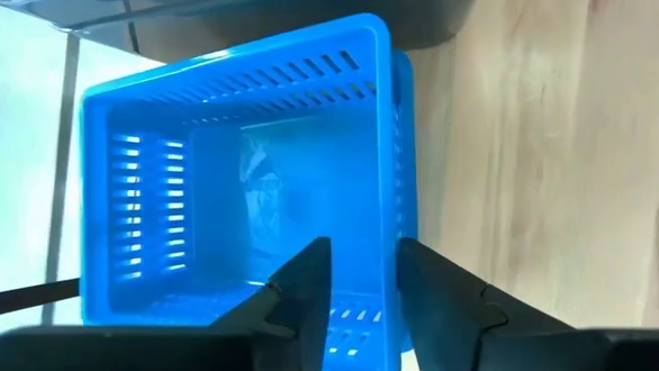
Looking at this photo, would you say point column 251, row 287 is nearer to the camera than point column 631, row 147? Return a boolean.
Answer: False
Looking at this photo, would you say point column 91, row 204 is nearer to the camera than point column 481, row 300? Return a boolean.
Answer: False
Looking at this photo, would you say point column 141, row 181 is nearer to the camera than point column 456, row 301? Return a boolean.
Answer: False
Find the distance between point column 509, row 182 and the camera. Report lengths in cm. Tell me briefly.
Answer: From the viewpoint of this photo, point column 509, row 182 is 21.6 centimeters away.
